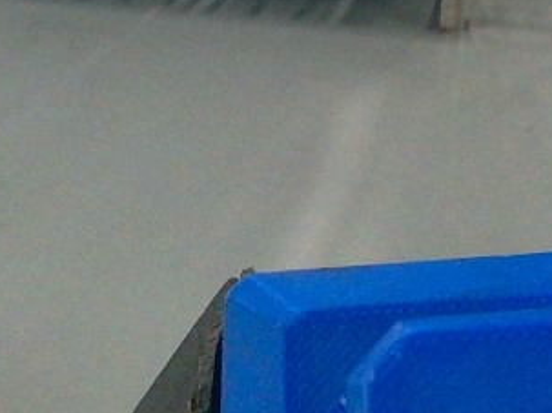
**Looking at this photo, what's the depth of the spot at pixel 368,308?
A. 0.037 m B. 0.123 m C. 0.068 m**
C

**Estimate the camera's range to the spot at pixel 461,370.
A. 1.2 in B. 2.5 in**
B

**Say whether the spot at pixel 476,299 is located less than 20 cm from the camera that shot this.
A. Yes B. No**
A

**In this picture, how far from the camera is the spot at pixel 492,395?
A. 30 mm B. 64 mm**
B

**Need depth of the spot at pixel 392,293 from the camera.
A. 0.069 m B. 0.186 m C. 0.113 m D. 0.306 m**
A

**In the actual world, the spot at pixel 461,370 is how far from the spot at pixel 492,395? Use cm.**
0.3 cm

